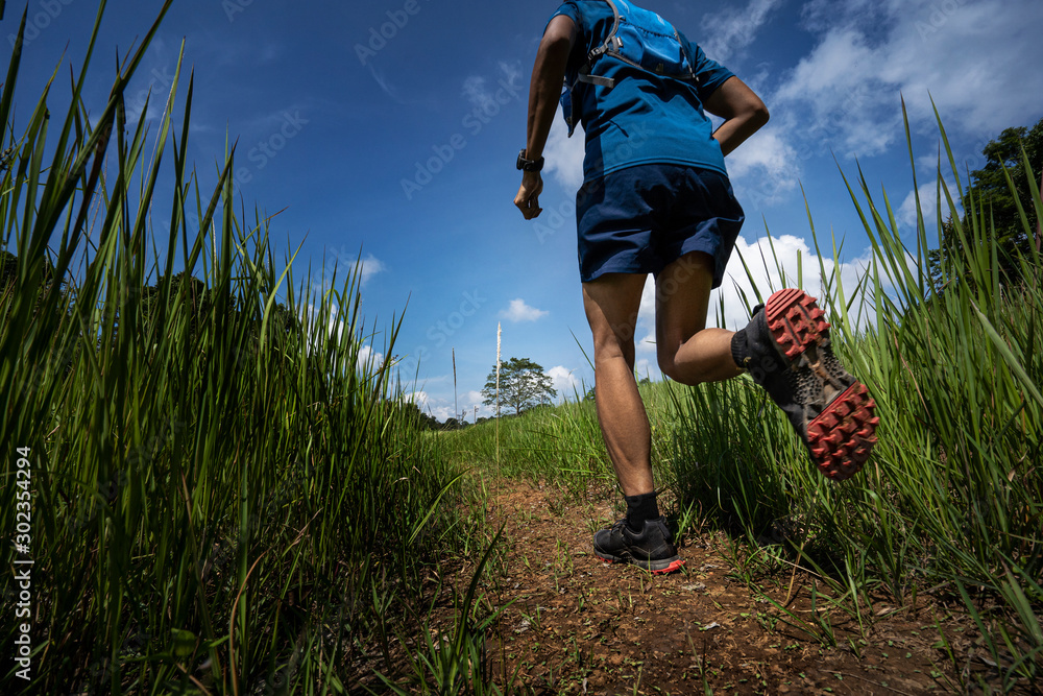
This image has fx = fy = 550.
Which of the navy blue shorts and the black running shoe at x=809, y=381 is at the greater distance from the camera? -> The navy blue shorts.
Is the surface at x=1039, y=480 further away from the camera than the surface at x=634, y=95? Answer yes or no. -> No.
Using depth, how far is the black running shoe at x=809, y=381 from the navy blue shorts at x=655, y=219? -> 17.7 in.
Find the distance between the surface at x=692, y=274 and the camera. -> 46.2 in.
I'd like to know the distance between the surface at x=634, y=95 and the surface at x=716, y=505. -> 35.8 in.
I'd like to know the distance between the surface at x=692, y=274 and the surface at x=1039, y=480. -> 25.2 in.
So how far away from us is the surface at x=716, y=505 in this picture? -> 48.0 in.
